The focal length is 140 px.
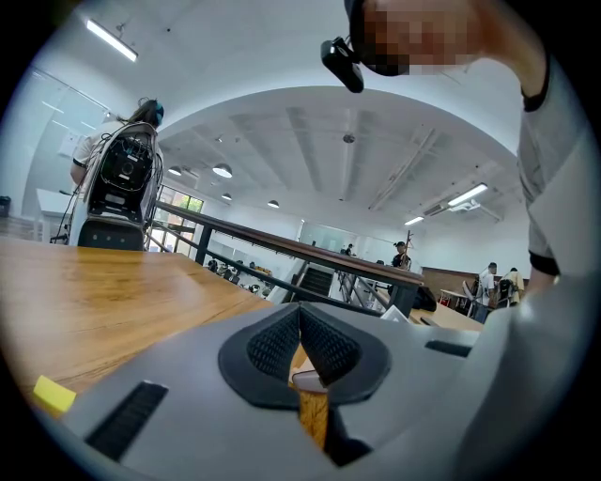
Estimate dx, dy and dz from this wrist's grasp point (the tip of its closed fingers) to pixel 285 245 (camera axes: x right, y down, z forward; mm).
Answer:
(-77, -4, 597)

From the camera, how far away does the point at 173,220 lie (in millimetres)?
5309

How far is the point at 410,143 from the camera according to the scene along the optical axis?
2.044m

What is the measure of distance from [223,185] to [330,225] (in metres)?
5.322

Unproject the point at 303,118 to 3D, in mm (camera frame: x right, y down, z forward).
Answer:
(88, -2447, 2454)

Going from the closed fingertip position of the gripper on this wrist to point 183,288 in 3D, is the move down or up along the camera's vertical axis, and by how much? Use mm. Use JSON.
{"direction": "down", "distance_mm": 116}

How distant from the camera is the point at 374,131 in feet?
7.269

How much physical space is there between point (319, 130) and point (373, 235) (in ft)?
14.925

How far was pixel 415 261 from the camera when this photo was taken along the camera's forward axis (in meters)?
5.012

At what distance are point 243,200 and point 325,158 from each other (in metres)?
4.282

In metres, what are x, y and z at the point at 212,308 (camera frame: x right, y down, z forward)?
(-0.243, 0.205, 0.334)

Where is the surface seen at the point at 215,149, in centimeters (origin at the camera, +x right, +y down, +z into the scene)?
(-287.3, -294.4, 397.2)

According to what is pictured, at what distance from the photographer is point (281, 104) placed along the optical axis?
97.9 centimetres

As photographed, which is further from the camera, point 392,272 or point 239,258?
point 239,258

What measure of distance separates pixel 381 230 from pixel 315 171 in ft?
12.139

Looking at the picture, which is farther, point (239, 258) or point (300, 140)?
point (239, 258)

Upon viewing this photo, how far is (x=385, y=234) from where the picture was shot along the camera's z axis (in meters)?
5.448

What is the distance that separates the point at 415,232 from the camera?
5141 millimetres

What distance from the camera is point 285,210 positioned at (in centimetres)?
599.2

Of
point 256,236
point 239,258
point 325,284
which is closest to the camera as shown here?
point 256,236

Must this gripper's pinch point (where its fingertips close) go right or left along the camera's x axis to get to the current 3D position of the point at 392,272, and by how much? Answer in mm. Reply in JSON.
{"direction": "right", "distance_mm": 414}

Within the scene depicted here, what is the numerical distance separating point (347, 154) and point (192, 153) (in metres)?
5.671

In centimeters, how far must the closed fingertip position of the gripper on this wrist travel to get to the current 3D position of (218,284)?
52.2

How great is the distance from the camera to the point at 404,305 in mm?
546

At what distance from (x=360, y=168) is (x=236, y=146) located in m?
3.726

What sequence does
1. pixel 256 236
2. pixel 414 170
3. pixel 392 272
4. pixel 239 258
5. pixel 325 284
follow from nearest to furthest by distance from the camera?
1. pixel 392 272
2. pixel 256 236
3. pixel 414 170
4. pixel 325 284
5. pixel 239 258

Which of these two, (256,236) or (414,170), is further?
(414,170)
